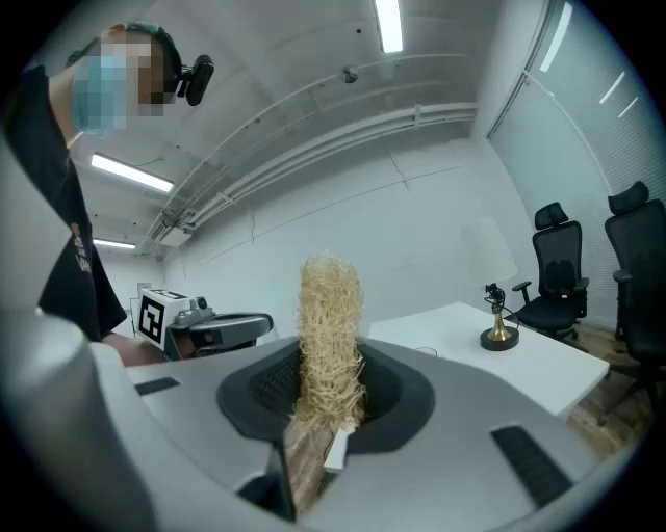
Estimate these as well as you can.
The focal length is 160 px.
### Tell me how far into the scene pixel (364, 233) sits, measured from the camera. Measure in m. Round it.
That's 1.99 metres.

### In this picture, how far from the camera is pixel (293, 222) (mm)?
Roughly 2310 millimetres from the viewpoint.

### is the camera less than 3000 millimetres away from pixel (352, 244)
Yep.

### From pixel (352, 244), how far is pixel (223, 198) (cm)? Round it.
Roughly 223 centimetres.

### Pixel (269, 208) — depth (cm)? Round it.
248 centimetres.

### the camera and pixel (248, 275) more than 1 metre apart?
Yep.

